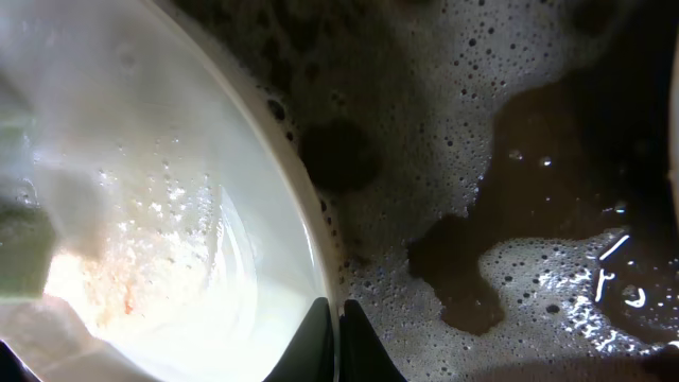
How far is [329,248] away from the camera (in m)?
0.096

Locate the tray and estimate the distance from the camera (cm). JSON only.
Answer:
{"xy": [509, 159], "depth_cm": 7.1}

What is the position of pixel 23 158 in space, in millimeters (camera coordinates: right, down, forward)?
(-120, -12, 131)

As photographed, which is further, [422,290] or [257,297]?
[257,297]

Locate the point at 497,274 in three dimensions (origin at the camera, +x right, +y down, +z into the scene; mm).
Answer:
(38, 20, 80)

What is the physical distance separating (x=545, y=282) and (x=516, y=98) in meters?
0.042

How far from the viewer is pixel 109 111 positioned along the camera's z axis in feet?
0.367

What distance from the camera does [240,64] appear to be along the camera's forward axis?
0.087m

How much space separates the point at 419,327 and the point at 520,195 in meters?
0.045

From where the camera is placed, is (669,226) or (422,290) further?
(422,290)

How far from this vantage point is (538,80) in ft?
0.213

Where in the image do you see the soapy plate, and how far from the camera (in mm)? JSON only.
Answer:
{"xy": [159, 212], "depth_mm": 120}

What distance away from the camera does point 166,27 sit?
0.091 metres

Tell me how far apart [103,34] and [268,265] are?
8.4 cm

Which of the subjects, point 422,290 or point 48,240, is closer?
point 422,290

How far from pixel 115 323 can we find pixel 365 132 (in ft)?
0.457

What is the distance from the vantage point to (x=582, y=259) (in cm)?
7.2

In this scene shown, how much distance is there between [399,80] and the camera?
0.242 ft

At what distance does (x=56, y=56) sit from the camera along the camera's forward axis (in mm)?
109
